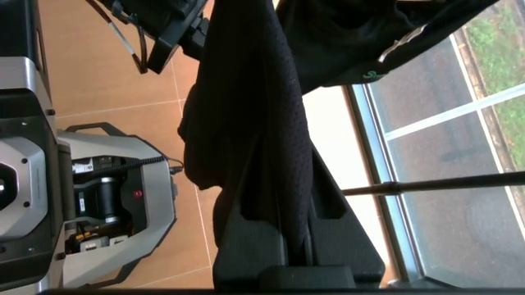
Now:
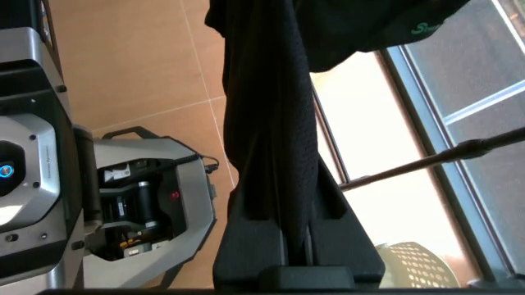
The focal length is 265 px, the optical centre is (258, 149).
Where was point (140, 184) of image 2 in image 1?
[103, 180]
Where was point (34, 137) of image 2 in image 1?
[25, 160]
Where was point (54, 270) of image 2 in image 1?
[42, 281]
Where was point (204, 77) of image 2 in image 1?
[176, 76]
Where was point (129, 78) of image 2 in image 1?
[96, 67]
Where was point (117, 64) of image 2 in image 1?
[85, 51]
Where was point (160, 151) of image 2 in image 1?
[126, 149]
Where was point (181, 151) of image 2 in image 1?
[148, 151]
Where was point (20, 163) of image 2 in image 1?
[11, 183]
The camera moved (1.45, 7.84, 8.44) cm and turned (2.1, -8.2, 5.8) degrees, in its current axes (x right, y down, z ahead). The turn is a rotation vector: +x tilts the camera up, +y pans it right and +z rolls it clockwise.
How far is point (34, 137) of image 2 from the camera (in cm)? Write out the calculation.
In image 1: (25, 160)
Lens distortion: small
Corrected for the turn = (25, 160) rotated by (-2.1, 8.2, -5.8) degrees = (87, 187)
Parallax in x = 87 - 34 = 53 px
Pixels from centre = 87 - 258 = -171 px
Depth = (focal length * move right - pixels from centre * move ahead) / parallax = (265 * 1.45 - (-171) * 8.44) / 53 = (384.25 - (-1443.24)) / 53 = 1827.49 / 53 = 34.5 cm
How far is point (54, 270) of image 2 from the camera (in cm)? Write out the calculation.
In image 1: (42, 281)
Lens distortion: small
Corrected for the turn = (42, 281) rotated by (-2.1, 8.2, -5.8) degrees = (109, 298)
Parallax in x = 109 - 54 = 55 px
Pixels from centre = 109 - 258 = -149 px
Depth = (focal length * move right - pixels from centre * move ahead) / parallax = (265 * 1.45 - (-149) * 8.44) / 55 = (384.25 - (-1257.56)) / 55 = 1641.81 / 55 = 29.9 cm
